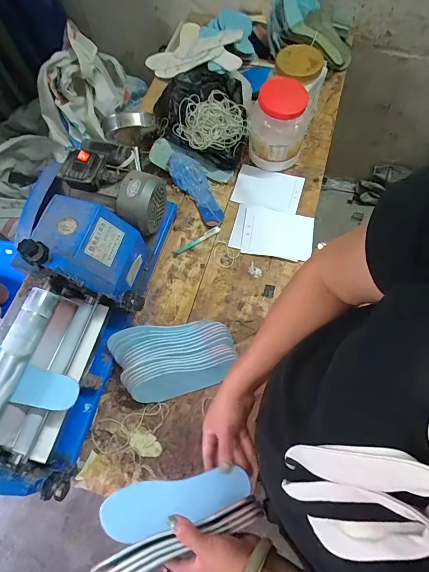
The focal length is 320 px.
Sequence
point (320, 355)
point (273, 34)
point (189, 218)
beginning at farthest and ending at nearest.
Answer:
point (273, 34) → point (189, 218) → point (320, 355)

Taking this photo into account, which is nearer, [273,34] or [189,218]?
[189,218]

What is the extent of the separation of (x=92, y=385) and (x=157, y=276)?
29.8 cm

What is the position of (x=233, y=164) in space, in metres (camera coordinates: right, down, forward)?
(0.052, -0.331, 0.887)

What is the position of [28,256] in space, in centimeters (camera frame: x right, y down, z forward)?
(-30.8, -4.9, 53.9)

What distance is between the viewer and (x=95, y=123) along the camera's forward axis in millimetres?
1160

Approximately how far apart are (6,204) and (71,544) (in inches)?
51.38

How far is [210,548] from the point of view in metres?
0.400

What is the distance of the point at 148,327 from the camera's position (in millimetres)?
693

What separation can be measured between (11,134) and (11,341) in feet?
4.686

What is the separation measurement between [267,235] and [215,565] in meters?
0.719

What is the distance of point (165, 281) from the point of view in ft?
2.626

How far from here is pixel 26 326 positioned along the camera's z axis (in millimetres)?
566

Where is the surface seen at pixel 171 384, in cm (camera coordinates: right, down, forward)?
(-8.8, 20.0, 66.1)

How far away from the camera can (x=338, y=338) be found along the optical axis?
346mm

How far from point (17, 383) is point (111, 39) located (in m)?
1.527

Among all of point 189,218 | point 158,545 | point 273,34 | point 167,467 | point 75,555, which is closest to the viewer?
point 158,545

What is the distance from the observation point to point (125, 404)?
0.696 meters

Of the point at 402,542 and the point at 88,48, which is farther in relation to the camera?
the point at 88,48

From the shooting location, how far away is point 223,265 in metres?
0.809

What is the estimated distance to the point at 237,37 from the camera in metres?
1.010

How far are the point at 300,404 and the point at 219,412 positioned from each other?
6.96 inches
